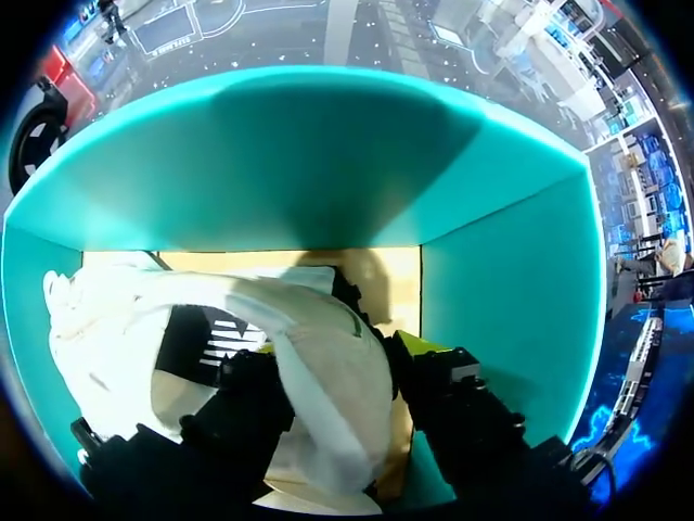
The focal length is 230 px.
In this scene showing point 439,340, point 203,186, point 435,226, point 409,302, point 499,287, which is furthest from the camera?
point 409,302

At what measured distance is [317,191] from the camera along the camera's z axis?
6.6cm

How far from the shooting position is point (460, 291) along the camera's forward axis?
4.56 inches

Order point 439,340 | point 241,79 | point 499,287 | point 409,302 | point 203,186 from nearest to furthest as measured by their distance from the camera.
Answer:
point 241,79
point 203,186
point 499,287
point 439,340
point 409,302

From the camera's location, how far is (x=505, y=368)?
0.240 feet

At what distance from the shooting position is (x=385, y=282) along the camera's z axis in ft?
0.535

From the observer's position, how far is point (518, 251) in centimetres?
7.3

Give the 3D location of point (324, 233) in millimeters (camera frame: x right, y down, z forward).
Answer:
(-14, -8, 116)

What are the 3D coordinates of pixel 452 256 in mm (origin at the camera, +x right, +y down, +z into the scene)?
(58, 4, 125)

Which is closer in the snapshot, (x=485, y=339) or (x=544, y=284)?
(x=544, y=284)

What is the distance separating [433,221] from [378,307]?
0.082 metres

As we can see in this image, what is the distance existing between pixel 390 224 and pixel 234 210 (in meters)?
0.067

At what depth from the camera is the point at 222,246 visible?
0.132 metres

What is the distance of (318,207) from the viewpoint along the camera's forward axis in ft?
0.262

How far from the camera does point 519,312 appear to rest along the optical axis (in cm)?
7.1

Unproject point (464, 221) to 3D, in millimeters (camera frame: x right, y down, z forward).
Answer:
(56, -14, 104)

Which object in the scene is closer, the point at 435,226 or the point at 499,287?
the point at 499,287

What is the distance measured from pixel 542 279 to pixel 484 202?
0.037 meters

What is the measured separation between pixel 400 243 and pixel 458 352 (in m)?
0.090

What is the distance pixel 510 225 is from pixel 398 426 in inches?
7.30

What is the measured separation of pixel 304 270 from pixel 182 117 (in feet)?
0.429

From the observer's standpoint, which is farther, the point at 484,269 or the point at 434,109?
the point at 484,269

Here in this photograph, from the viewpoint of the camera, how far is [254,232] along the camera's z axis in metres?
0.106
